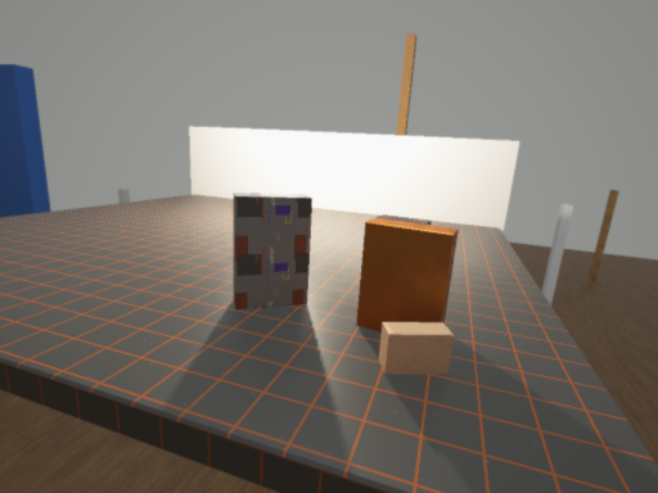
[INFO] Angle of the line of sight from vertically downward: 76°
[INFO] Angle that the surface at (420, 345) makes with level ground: 90°
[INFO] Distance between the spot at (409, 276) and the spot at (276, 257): 14 centimeters
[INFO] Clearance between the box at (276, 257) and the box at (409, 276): 7 centimeters
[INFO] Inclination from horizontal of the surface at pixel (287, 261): 90°
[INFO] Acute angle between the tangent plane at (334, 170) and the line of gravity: 0°
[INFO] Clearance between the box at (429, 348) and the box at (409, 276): 2 centimeters
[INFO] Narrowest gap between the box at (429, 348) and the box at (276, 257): 13 centimeters
